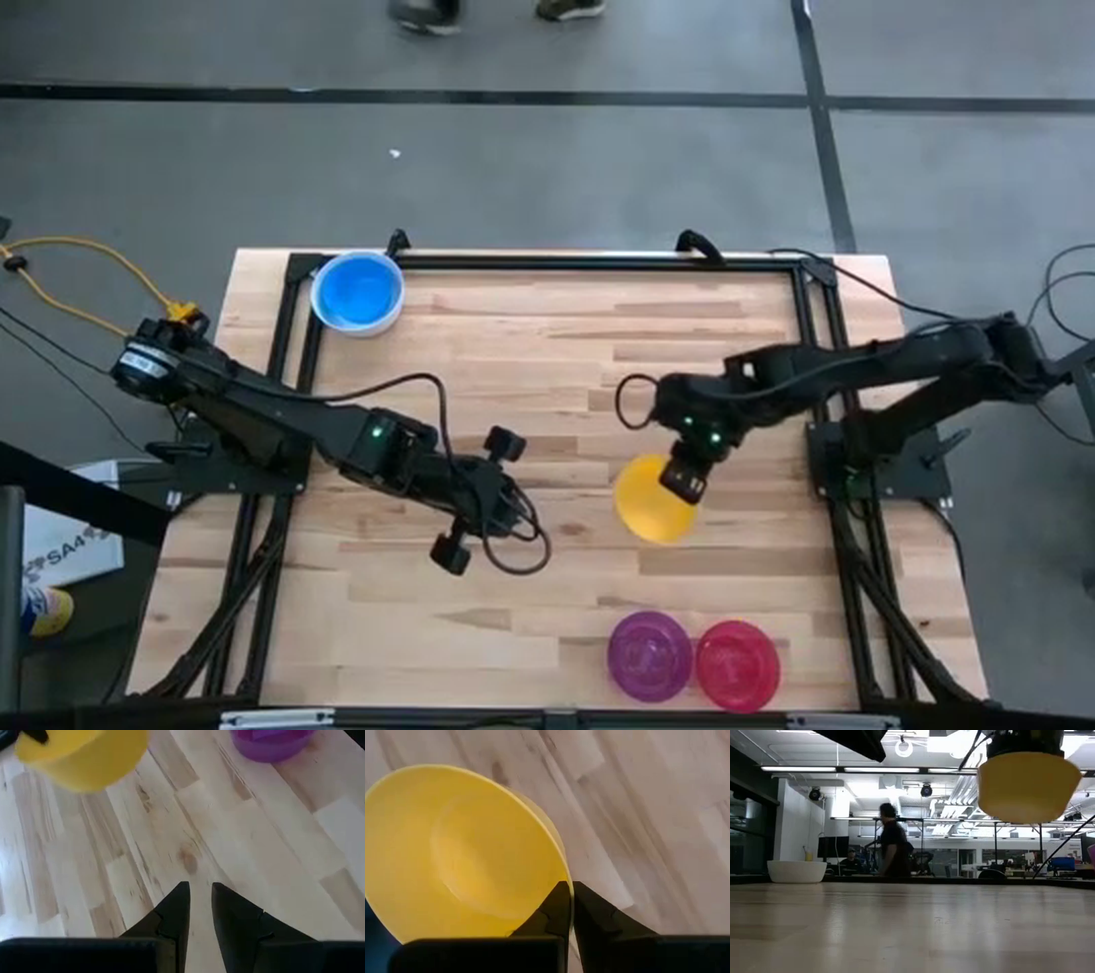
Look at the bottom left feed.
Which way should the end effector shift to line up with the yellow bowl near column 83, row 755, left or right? left
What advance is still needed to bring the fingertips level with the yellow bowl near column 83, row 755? 8.0 centimetres
